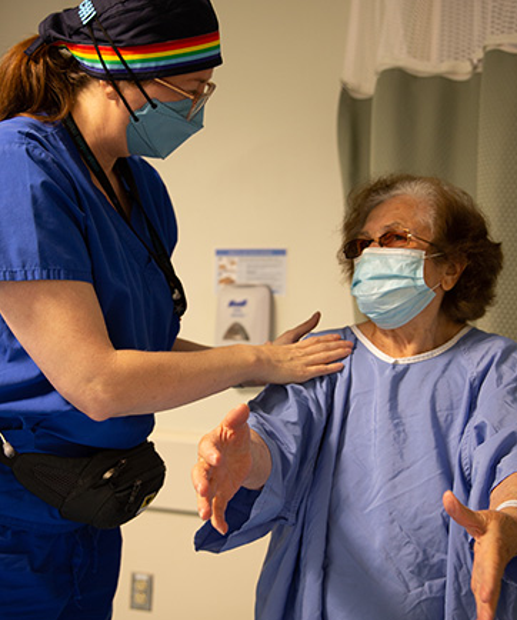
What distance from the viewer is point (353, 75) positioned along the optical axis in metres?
2.34

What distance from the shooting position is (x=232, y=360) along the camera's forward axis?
1.34 metres

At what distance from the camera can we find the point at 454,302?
65.1 inches

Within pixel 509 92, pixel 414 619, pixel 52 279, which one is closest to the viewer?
pixel 52 279

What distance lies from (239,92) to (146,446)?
164 cm

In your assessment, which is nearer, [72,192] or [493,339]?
[72,192]

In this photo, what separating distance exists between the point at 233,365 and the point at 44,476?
35 centimetres

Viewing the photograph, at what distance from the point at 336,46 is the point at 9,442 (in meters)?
1.86

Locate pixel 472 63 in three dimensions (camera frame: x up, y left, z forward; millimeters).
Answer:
(628, -543, 2127)

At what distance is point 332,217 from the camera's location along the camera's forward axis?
8.72ft

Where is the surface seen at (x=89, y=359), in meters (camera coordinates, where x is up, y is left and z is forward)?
(-0.07, 0.24, 1.17)

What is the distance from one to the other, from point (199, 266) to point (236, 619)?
3.77 ft

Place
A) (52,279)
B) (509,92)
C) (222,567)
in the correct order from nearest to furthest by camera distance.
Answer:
(52,279) < (509,92) < (222,567)

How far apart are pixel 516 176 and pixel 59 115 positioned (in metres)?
1.14

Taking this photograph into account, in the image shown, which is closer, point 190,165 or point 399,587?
point 399,587

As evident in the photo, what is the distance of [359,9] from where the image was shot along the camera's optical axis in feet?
7.61

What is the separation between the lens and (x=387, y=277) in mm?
1529

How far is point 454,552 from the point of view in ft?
4.50

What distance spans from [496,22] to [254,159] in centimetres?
93

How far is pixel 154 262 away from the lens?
1.49 m

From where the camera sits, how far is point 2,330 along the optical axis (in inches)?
48.1

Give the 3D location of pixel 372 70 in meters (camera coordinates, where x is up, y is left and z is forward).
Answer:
(0.68, -0.32, 2.35)

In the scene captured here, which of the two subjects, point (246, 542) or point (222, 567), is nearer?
point (246, 542)
